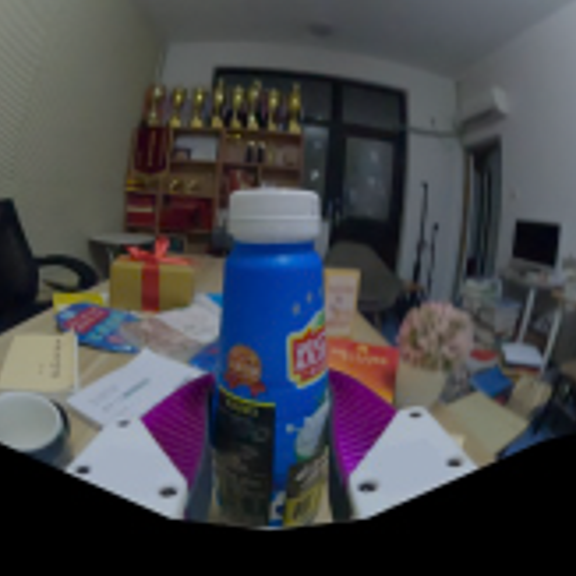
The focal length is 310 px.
What's the distance to the red box at x=150, y=277 from the camera position? No need to be exact. Say it as you would aloud.
sixty-two centimetres
What's the difference between how far the spot at x=213, y=164 is and how far the spot at x=496, y=436 is from the camera? No need to be exact. Say it as you would aloud.
two hundred twenty-nine centimetres
Would you say the spot at x=171, y=199 sits under 200 centimetres away from the camera?
no
Which of these two is further from the camera: the spot at x=471, y=273, the spot at x=227, y=121?
the spot at x=471, y=273
